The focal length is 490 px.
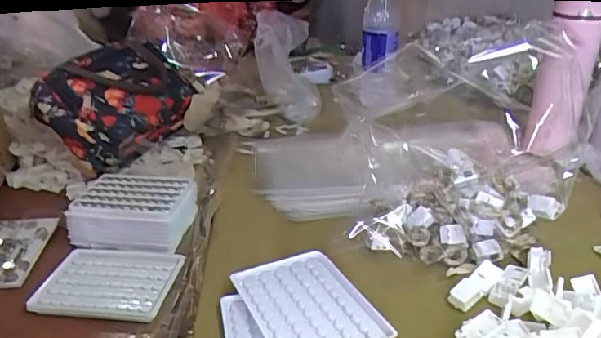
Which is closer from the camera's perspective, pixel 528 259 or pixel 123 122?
pixel 528 259

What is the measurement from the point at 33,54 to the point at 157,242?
535 mm

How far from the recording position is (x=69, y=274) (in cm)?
52.3

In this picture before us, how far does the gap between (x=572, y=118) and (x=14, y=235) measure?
2.532ft

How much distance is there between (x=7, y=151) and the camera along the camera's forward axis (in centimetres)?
75.0

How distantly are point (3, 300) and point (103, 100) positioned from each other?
31.2 cm

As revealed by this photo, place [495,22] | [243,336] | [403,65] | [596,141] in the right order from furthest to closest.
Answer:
1. [495,22]
2. [403,65]
3. [596,141]
4. [243,336]

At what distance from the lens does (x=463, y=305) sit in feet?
1.387

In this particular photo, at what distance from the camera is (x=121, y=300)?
48.7cm

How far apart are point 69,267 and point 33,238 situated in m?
0.092

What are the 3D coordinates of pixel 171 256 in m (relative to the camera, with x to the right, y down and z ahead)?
(-0.141, 0.096, 0.536)

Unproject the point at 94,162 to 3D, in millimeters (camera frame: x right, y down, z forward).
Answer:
(-293, -9, 699)

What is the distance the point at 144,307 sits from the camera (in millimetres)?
478

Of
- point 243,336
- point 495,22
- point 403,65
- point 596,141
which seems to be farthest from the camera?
point 495,22

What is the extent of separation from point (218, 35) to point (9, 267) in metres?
0.774

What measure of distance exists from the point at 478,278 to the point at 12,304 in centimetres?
45.5

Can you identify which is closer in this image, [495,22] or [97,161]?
[97,161]

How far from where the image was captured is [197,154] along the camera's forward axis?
2.516 ft

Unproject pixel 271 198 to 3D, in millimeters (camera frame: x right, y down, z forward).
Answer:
(-35, 36, 594)

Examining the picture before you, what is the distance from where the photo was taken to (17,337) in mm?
470

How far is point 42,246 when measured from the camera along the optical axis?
1.905 feet

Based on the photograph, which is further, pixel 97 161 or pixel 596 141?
pixel 97 161

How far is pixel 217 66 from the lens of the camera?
111.1 centimetres
